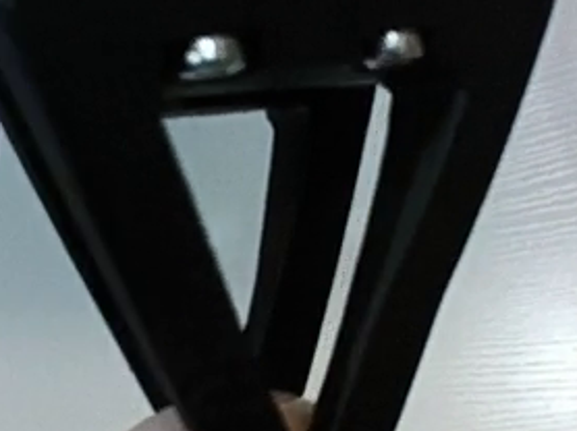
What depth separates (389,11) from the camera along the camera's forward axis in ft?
0.235

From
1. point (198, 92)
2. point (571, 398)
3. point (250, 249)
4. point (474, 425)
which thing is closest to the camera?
point (198, 92)

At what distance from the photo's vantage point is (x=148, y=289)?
0.070 metres

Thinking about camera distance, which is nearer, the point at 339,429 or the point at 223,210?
the point at 339,429

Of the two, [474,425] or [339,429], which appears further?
[474,425]

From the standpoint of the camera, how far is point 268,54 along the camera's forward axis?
0.068 metres

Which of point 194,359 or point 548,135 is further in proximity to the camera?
point 548,135

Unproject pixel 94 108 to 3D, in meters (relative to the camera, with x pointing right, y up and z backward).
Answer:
(-0.017, 0.010, -0.061)

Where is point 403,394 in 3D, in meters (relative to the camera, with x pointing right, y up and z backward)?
(0.015, -0.023, -0.090)

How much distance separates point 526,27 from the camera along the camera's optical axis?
3.17 inches

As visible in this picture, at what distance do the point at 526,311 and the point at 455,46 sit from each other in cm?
31.3

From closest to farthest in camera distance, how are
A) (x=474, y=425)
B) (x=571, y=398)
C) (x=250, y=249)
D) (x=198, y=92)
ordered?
(x=198, y=92) → (x=571, y=398) → (x=474, y=425) → (x=250, y=249)

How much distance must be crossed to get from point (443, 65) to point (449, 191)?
0.050ft

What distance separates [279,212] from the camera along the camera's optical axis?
118 millimetres

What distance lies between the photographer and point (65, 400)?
551mm

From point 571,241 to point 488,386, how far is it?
87mm

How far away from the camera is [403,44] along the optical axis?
7.5cm

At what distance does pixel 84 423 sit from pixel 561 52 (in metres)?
0.435

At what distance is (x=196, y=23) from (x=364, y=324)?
0.043 meters

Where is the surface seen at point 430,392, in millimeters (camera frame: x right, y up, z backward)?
(81, -98, -383)

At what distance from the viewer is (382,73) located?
78 mm

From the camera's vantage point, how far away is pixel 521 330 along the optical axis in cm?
36.1

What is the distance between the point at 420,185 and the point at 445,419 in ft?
1.056
